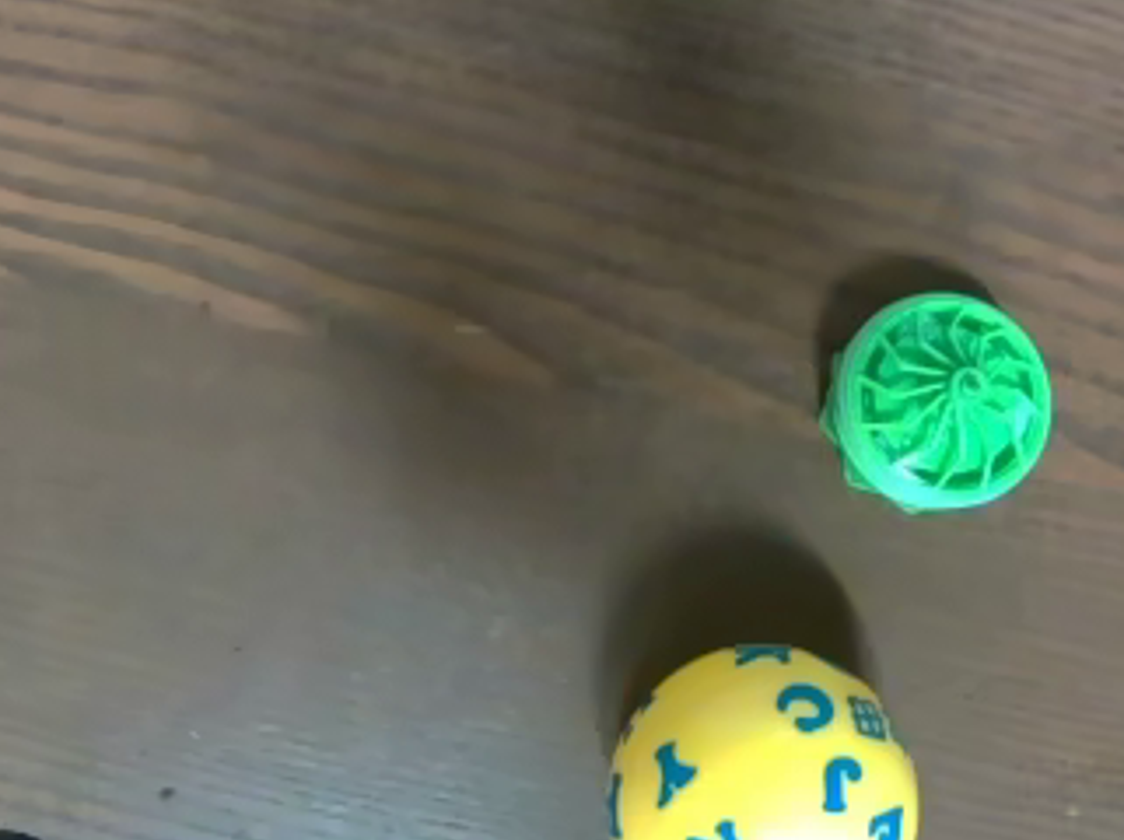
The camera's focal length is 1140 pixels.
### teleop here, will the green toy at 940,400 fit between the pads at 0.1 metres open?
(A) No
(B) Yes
(B) Yes

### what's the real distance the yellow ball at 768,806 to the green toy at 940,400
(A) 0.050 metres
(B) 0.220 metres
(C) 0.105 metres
(C) 0.105 metres

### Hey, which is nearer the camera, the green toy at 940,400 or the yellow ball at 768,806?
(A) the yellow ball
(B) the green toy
(A) the yellow ball

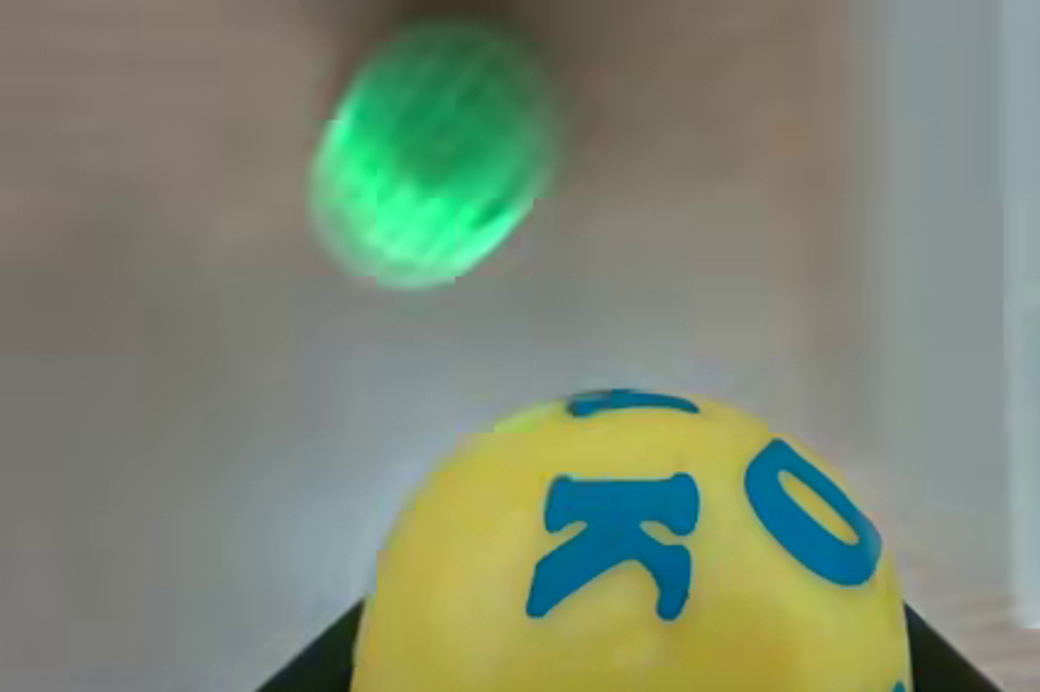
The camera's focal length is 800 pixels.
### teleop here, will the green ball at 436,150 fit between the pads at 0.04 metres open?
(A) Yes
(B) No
(B) No

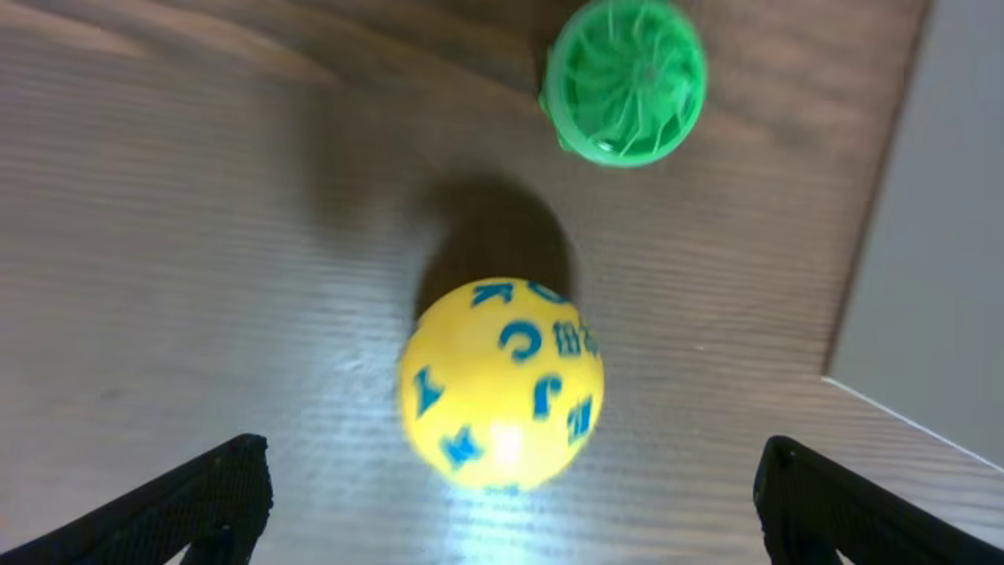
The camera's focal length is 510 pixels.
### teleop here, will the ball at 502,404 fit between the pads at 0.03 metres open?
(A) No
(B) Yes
(A) No

